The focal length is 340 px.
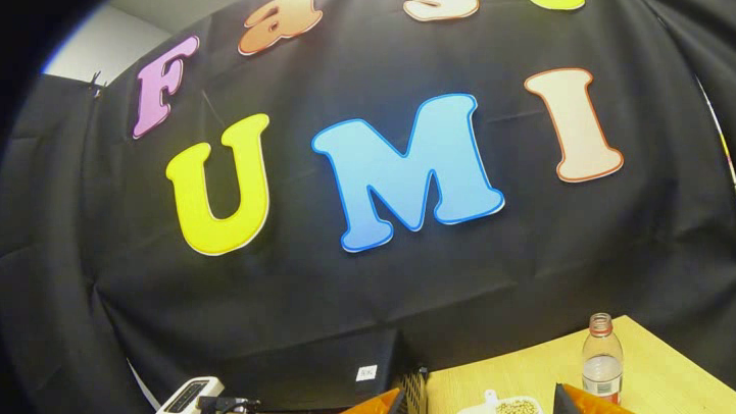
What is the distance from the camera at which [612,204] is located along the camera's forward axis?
22.58 inches

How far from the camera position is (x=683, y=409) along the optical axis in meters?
0.212

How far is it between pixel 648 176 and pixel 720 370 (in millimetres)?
705

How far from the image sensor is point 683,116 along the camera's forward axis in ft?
1.704

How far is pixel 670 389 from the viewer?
0.271 m

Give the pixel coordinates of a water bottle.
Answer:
[600,363]

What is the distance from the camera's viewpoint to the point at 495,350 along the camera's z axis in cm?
62.4

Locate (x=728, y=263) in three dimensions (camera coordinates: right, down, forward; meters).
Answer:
(0.906, 0.120, 0.442)

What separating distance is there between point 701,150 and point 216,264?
1267 millimetres

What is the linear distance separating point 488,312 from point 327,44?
0.827 m

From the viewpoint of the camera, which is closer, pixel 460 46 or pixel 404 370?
pixel 404 370

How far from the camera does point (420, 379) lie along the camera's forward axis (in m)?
0.556

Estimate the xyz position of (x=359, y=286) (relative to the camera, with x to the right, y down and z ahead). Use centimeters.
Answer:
(-2.2, 18.8, 68.3)

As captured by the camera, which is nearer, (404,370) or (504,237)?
(404,370)

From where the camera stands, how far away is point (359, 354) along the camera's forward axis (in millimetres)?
504

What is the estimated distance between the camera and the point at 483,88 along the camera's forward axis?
653 mm

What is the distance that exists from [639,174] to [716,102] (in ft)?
1.306

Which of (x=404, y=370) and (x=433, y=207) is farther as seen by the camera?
(x=433, y=207)
